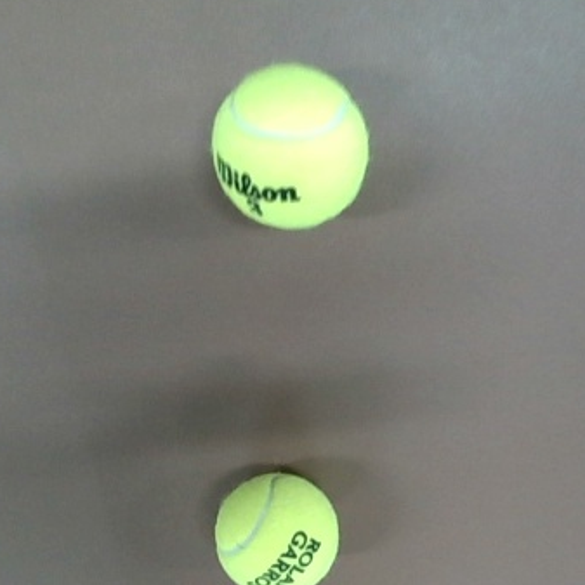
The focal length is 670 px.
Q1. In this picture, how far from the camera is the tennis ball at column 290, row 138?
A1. It's roughly 0.265 m from the lens.

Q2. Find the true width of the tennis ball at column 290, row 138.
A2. That'd be about 0.064 m.

